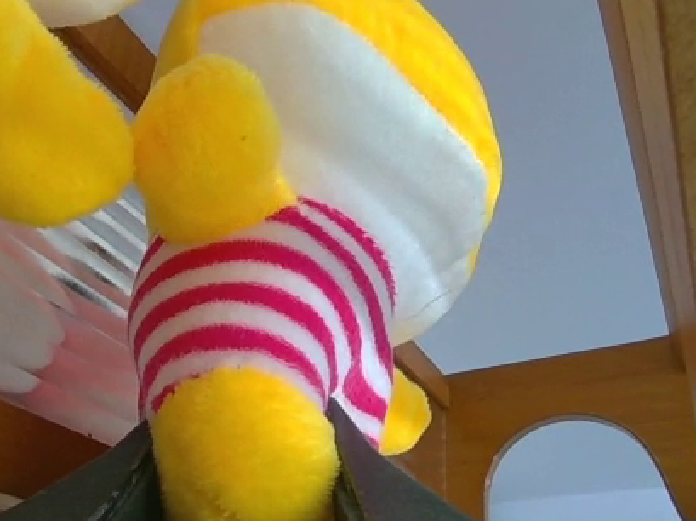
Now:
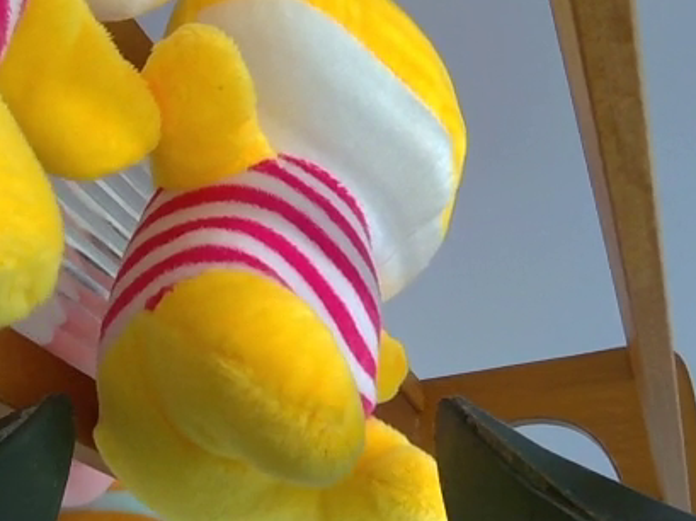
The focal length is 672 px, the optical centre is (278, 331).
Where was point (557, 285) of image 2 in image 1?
[590, 266]
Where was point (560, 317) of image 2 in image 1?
[593, 298]
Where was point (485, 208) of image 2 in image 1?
[513, 189]
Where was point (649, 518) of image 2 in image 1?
on the gripper
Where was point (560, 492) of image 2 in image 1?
on the gripper
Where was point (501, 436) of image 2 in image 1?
on the gripper
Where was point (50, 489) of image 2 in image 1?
on the gripper
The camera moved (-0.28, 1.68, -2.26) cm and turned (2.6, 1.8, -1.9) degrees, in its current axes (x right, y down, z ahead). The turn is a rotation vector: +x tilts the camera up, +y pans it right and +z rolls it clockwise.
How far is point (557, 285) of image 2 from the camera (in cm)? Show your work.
Match in image 1: (590, 266)
Lens distortion: small
With the camera's turn undone = (590, 266) rotated by (-2.6, -1.8, 1.9) degrees = (565, 307)
Shift in y = 307 - 285 = 22 px
Pixels from centre = 307 - 331 = -24 px
Depth = (focal length · move down - pixels from centre · move ahead) / shift = (672 · 1.68 - (-24) · (-2.26)) / 22 = (1128.96 - 54.24) / 22 = 1074.72 / 22 = 48.9 cm
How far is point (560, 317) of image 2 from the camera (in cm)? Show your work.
Match in image 1: (593, 298)
Lens distortion: small
With the camera's turn undone = (593, 298) rotated by (-2.6, -1.8, 1.9) degrees = (568, 339)
Shift in y = 339 - 317 = 22 px
Pixels from centre = 339 - 331 = 8 px
Depth = (focal length · move down - pixels from centre · move ahead) / shift = (672 · 1.68 - 8 · (-2.26)) / 22 = (1128.96 - (-18.08)) / 22 = 1147.04 / 22 = 52.1 cm
